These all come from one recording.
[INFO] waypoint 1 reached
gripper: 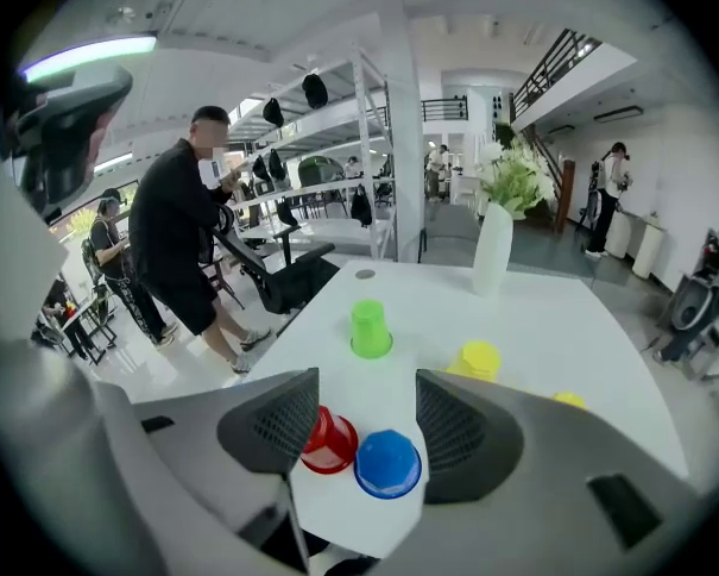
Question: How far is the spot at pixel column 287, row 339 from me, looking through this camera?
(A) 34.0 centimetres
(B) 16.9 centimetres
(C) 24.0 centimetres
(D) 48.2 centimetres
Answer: A

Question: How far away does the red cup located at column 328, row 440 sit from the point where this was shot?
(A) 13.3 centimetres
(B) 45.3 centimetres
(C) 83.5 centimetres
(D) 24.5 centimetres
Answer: A

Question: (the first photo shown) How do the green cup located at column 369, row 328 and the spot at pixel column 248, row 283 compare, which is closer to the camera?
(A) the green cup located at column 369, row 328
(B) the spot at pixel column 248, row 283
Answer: A

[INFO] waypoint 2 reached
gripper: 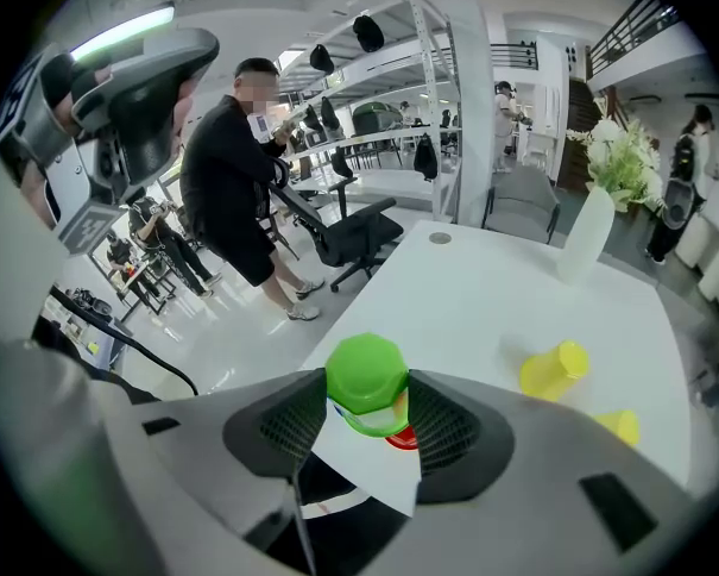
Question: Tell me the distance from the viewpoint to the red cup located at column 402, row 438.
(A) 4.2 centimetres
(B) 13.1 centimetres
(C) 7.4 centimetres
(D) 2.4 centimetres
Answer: B

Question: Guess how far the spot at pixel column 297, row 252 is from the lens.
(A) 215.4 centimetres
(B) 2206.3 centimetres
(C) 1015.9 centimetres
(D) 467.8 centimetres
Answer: A

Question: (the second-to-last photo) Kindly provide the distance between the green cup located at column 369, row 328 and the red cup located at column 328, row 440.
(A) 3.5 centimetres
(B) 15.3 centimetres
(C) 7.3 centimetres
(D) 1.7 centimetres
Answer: B

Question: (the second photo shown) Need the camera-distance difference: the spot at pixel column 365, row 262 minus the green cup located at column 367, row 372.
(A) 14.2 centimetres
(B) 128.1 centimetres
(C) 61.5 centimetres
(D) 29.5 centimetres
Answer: B

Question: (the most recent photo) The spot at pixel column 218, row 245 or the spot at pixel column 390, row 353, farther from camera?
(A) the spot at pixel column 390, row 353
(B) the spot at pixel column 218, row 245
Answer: B

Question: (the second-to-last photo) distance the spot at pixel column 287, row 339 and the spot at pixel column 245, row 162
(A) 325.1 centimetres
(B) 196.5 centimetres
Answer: B

